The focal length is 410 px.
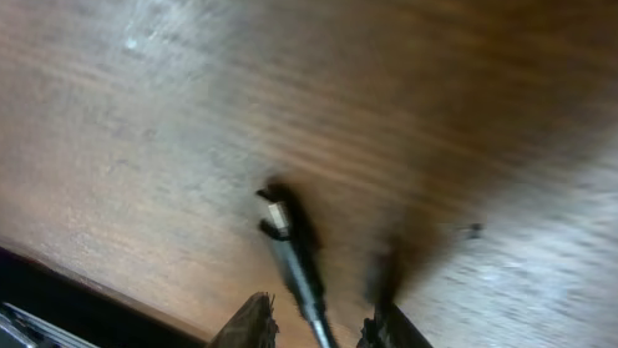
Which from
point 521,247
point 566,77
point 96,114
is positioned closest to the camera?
point 566,77

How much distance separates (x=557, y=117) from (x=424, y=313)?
61 millimetres

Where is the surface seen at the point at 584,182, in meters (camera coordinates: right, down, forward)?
(0.037, 0.001, 0.053)

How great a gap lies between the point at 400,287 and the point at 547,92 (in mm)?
56

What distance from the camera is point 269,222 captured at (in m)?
0.089

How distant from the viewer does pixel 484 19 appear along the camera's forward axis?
44 mm

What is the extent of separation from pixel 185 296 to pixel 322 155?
0.109m

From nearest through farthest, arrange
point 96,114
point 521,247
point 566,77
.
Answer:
point 566,77
point 521,247
point 96,114

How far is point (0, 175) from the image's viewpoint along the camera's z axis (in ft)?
0.454

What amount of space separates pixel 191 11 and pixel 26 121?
2.80 inches

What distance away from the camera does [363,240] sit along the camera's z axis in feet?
0.271

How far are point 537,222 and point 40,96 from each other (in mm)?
104

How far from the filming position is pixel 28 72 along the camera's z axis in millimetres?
88

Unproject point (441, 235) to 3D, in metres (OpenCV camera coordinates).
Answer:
(0.024, 0.011, 0.072)

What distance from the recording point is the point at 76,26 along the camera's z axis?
7.1cm

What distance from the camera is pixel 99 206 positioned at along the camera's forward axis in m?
0.125

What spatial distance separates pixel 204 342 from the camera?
193 millimetres

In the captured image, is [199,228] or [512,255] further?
[199,228]

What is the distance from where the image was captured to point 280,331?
0.140m

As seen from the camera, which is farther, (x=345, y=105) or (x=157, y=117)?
(x=157, y=117)

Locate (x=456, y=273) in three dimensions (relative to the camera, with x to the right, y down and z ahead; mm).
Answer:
(29, 20, 78)

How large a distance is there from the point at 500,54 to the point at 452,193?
2.5 centimetres

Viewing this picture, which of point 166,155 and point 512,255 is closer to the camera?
point 512,255
